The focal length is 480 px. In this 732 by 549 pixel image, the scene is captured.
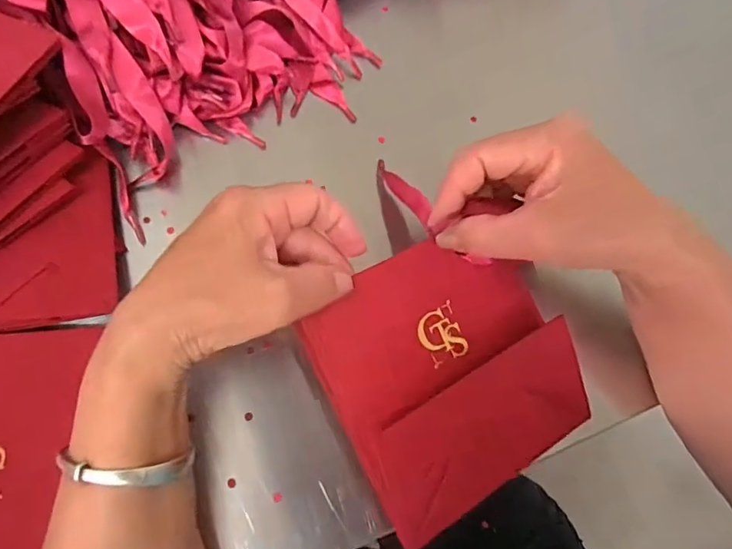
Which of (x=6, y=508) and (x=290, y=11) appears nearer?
(x=6, y=508)

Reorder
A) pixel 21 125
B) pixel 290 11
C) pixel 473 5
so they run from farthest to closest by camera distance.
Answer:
pixel 473 5 > pixel 290 11 > pixel 21 125

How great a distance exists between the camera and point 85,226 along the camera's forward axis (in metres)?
0.280

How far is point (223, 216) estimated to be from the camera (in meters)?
0.206

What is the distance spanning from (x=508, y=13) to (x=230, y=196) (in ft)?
1.441

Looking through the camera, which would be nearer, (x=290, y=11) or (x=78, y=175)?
(x=78, y=175)

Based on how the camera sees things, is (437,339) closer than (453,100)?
Yes

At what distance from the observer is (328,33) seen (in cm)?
35.6

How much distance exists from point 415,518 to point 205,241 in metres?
0.183

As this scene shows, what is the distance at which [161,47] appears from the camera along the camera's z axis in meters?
0.285

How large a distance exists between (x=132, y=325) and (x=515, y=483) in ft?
1.414

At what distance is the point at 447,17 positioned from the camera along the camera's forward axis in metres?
0.524

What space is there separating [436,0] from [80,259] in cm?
45.2

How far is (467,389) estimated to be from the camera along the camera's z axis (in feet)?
0.926

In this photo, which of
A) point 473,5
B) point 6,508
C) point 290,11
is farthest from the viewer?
point 473,5

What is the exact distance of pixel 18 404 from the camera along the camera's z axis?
24.0 centimetres

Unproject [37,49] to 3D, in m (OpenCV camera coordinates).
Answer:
(-0.192, -0.132, 0.251)

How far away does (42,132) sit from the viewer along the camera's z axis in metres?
0.266

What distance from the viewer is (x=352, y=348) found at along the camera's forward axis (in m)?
0.259

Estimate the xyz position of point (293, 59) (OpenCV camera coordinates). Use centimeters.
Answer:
(-5.7, -16.4, 35.3)

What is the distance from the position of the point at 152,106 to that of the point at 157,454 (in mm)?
214

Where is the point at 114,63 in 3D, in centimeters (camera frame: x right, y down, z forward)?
(-15.9, -13.4, 27.8)

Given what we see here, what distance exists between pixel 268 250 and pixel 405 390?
0.108 meters
